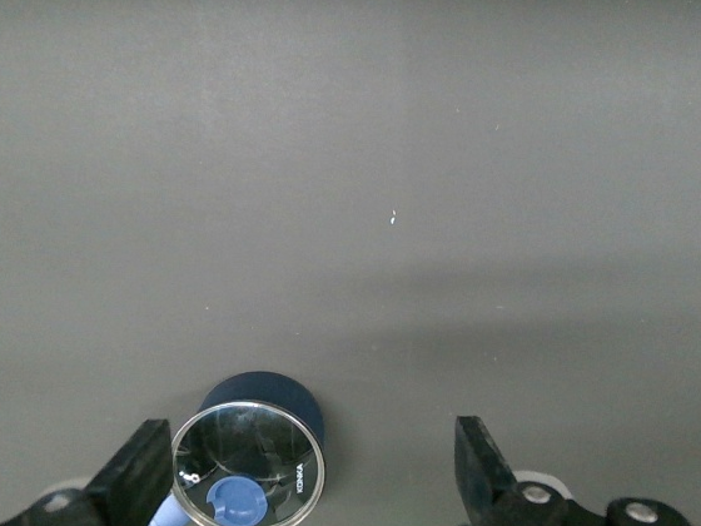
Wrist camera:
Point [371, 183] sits 54 cm from the camera.
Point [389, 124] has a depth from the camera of 52 cm.
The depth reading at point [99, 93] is 51 cm.
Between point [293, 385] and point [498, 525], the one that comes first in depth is point [498, 525].
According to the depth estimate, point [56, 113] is 52 cm from the camera.
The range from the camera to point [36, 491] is 62 cm.
